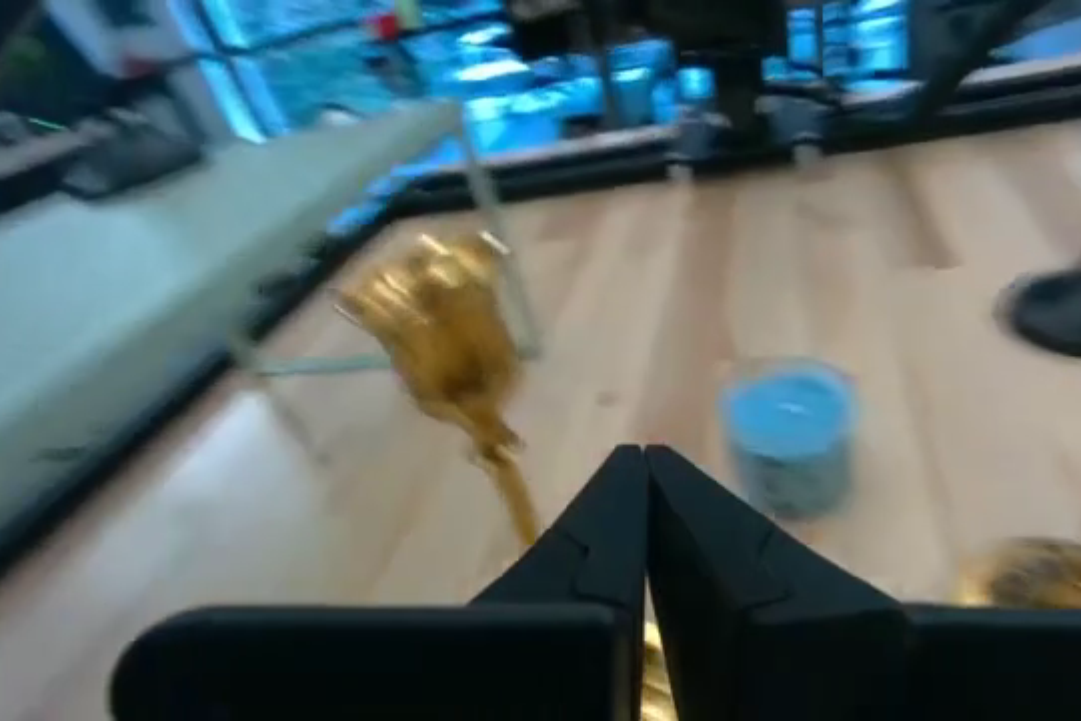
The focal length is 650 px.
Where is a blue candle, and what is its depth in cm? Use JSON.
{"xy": [789, 409], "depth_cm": 24.9}
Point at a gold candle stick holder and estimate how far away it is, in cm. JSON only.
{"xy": [1043, 573], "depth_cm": 20.3}
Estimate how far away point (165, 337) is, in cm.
16.3
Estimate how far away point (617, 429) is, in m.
0.324
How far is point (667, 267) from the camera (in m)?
0.465
